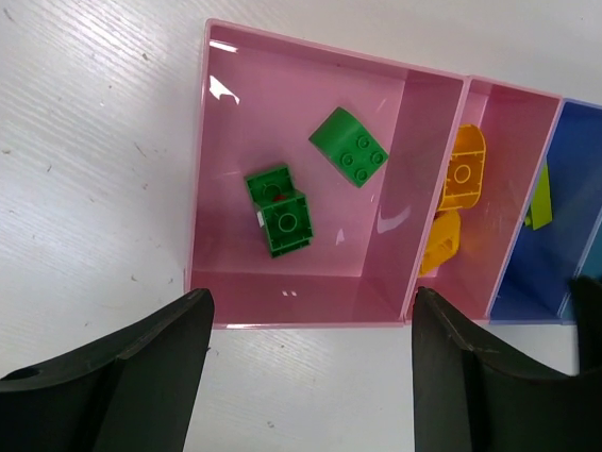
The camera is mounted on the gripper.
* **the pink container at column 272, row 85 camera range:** 28cm.
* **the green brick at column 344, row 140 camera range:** 28cm.
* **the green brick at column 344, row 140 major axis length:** 5cm.
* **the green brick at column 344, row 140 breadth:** 3cm.
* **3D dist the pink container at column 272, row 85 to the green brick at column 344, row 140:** 6cm.
